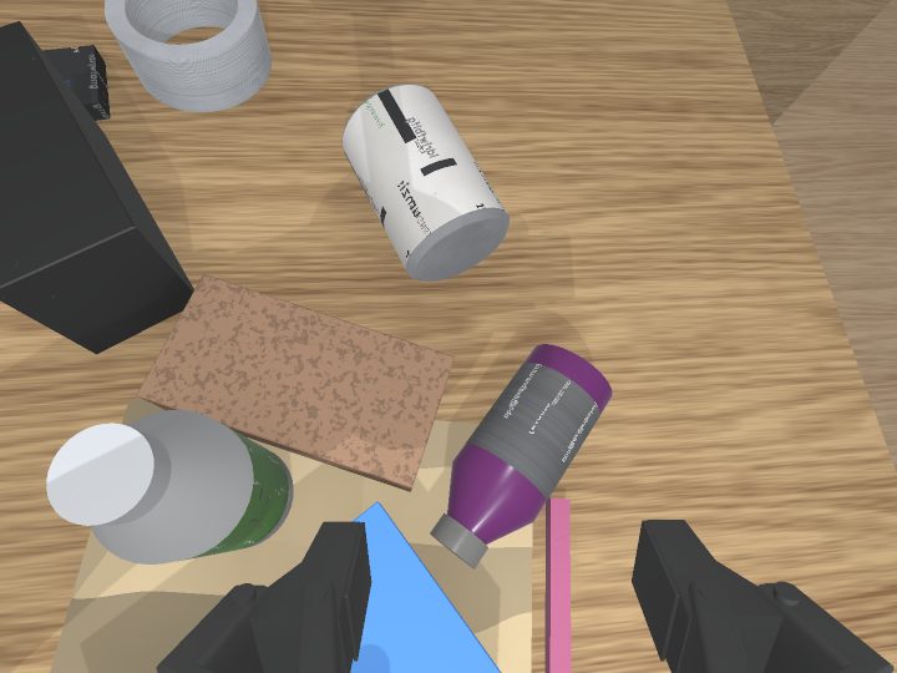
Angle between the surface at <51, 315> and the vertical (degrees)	0
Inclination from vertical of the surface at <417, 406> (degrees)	90
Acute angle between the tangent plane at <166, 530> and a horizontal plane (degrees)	62
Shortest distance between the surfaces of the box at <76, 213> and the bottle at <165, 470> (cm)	9.6
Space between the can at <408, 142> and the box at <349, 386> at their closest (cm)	4.7
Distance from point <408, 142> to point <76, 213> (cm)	17.8
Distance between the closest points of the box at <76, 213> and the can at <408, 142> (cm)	12.5
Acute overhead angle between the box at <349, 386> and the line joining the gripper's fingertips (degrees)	18
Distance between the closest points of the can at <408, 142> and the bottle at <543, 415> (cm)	7.5
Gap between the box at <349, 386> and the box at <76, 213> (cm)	1.4
